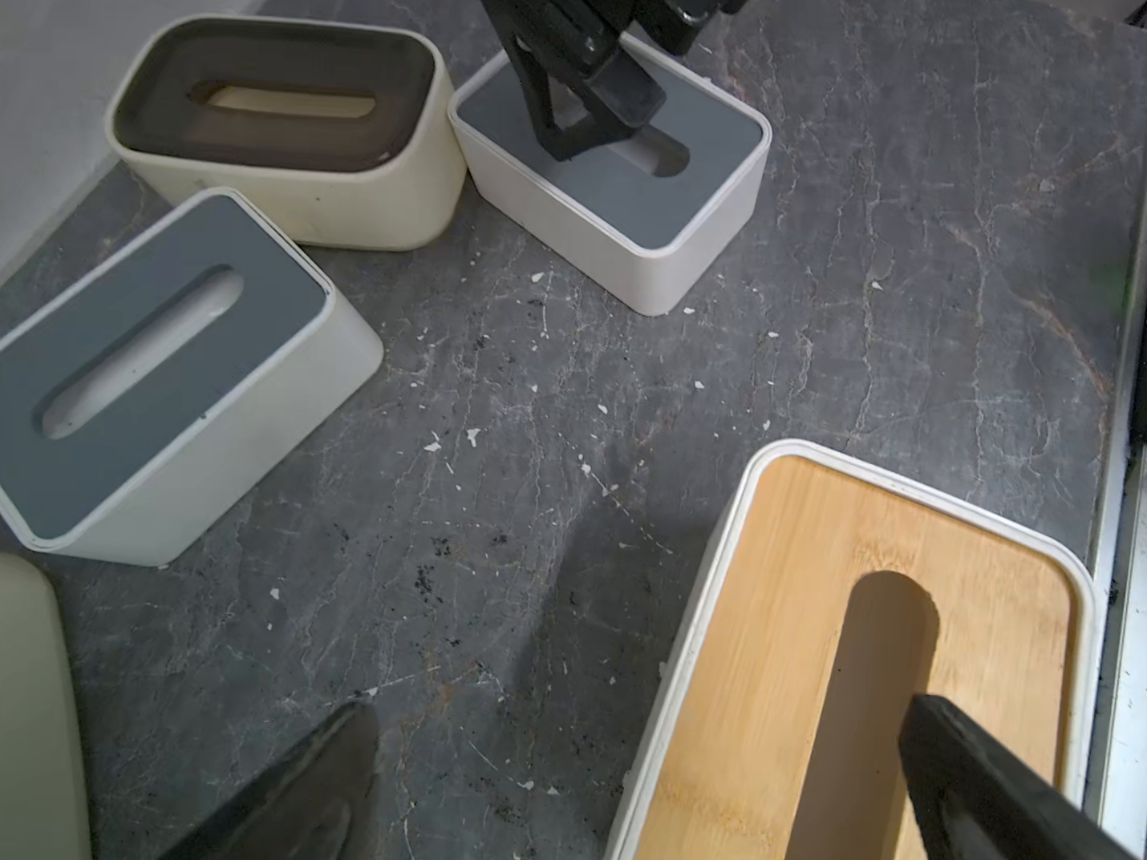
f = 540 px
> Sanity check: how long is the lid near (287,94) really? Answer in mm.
187
